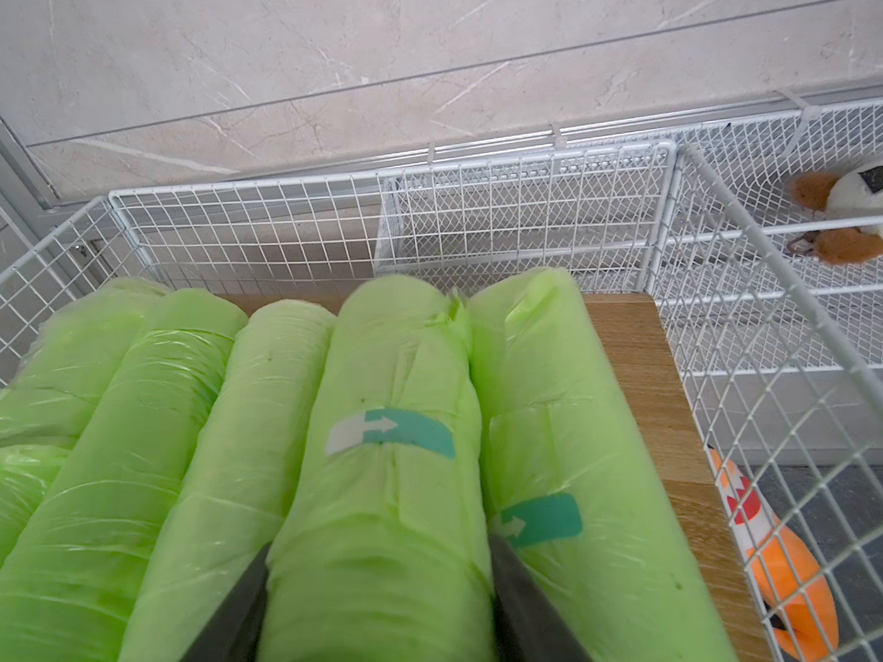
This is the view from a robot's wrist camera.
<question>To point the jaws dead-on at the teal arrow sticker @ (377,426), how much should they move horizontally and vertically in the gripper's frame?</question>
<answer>0.001 meters left / 0.027 meters up.</answer>
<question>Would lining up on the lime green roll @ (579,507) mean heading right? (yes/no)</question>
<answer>Yes.</answer>
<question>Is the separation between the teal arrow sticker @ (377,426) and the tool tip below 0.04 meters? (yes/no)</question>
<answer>Yes.</answer>
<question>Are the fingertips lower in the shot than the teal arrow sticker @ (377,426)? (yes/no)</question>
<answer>Yes.</answer>
